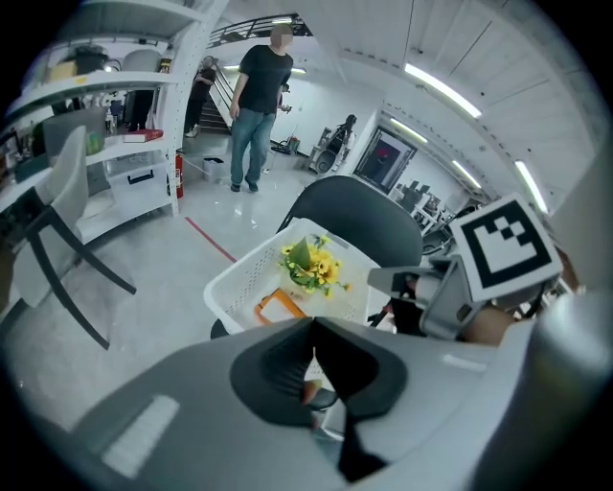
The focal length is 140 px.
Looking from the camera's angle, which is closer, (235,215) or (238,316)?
(238,316)

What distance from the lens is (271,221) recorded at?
1.483m

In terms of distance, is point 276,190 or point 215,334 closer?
point 215,334

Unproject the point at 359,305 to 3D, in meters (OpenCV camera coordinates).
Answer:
(0.109, 0.137, 0.307)

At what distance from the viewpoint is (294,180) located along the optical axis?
276.7 cm

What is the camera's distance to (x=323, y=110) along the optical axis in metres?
3.035

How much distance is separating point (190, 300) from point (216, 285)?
724 millimetres

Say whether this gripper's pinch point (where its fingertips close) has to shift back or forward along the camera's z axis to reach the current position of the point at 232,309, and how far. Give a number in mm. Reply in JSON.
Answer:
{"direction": "forward", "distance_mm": 180}

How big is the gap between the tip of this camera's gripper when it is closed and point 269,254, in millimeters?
256

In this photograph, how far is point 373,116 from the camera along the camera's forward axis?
2.940 m

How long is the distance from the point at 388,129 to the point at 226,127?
5.472m

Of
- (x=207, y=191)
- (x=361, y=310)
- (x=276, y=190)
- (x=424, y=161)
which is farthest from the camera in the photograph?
(x=424, y=161)

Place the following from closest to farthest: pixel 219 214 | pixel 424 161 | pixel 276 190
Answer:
pixel 219 214
pixel 276 190
pixel 424 161

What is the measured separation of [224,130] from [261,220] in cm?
366.9

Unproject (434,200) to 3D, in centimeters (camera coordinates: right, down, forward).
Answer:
(259.3, -94.3, 244.8)

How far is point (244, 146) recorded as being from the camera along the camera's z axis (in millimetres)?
1303

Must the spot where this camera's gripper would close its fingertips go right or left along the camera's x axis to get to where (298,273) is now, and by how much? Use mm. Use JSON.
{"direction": "left", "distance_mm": 45}

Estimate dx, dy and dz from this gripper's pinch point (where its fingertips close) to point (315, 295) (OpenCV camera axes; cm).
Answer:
(0.5, 12.4, 38.1)

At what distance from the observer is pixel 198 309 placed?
2.049 feet

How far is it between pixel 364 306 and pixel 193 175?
215.7 cm

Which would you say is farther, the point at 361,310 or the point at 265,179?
the point at 265,179

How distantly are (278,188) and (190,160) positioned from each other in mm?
1287

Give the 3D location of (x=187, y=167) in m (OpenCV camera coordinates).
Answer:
(-1.462, -0.917, 1.258)

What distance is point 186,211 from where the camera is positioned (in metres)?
1.044

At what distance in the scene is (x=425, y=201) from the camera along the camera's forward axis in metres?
2.543

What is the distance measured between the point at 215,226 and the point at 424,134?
5504 millimetres

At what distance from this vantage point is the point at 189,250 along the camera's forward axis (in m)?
0.827
